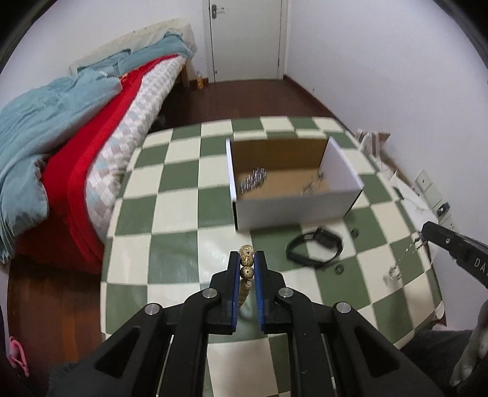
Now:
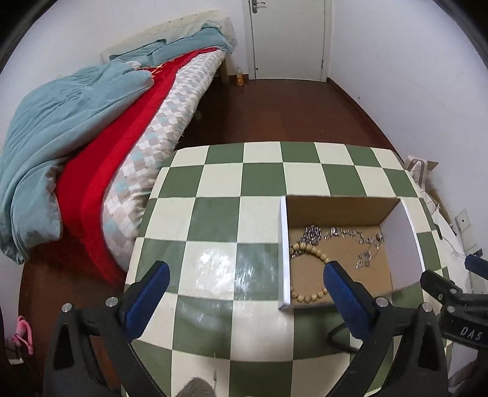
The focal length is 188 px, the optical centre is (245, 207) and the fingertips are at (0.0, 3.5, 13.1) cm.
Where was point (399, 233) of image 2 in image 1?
[333, 164]
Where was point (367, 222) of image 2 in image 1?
[307, 164]
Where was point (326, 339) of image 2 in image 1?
[286, 254]
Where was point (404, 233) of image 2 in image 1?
[337, 163]
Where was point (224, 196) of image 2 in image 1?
[186, 160]
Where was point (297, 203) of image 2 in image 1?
[239, 147]
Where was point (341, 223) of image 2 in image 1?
[284, 165]
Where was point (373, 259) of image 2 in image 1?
[316, 190]
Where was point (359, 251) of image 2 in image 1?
[302, 184]
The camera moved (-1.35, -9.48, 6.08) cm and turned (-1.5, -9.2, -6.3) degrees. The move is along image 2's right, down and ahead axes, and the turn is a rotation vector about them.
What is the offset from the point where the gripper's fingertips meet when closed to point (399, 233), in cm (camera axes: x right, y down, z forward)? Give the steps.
Same point in image 1: (333, 164)
Lens distortion: too large to triangulate
Depth ≈ 19.1 cm
Right of the camera ≈ 21.1 cm
Down from the camera ≈ 3.5 cm
From the fingertips = (right, down, depth) − fingertips = (21.1, 3.5, 19.1) − (0.0, 3.5, 13.1) = (21.1, 0.0, 6.0) cm
If I closed now, would that point be between the fingertips? no
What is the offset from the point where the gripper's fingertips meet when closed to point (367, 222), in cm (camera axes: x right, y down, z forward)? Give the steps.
Same point in image 1: (307, 164)
Lens distortion: too large to triangulate
Depth ≈ 24.0 cm
Right of the camera ≈ 18.5 cm
Down from the camera ≈ 2.3 cm
From the fingertips = (right, down, depth) − fingertips = (18.5, 2.3, 24.0) − (0.0, 3.5, 13.1) = (18.5, -1.2, 10.9) cm
If I closed now, would that point be between the fingertips? no
